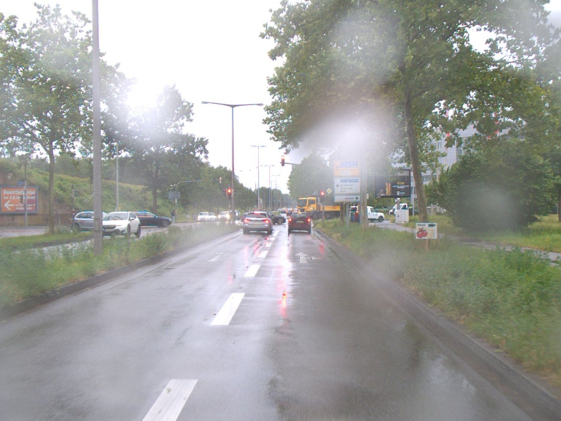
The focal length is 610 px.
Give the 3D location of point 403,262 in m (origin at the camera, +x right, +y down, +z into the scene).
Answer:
(2.56, 1.03, 12.62)

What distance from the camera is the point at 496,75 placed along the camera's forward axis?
1625cm

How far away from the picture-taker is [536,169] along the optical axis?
3266 centimetres

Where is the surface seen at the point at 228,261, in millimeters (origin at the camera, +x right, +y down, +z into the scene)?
(-1537, 1444, 18214)

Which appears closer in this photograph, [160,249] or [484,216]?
[160,249]

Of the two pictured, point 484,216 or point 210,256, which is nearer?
point 210,256

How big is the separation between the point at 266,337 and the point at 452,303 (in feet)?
8.58

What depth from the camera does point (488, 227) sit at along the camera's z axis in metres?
35.1

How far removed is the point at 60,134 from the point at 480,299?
33.1m

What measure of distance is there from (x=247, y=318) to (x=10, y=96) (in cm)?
2979

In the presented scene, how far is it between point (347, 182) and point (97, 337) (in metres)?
37.8

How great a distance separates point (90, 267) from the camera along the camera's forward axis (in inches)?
500

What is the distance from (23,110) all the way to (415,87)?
2545 centimetres

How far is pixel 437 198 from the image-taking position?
1747 inches

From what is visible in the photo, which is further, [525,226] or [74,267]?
[525,226]

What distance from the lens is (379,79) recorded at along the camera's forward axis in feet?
62.1

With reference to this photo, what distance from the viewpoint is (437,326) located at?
8.43 metres

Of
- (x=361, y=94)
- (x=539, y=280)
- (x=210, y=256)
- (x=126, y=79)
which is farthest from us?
(x=126, y=79)

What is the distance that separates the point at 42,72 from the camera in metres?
32.8

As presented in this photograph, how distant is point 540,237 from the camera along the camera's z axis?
28.1m

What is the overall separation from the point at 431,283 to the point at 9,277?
7.13m

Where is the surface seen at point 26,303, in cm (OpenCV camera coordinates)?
(-377, 132, 926)

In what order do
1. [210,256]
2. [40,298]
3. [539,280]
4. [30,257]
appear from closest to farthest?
[539,280]
[40,298]
[30,257]
[210,256]
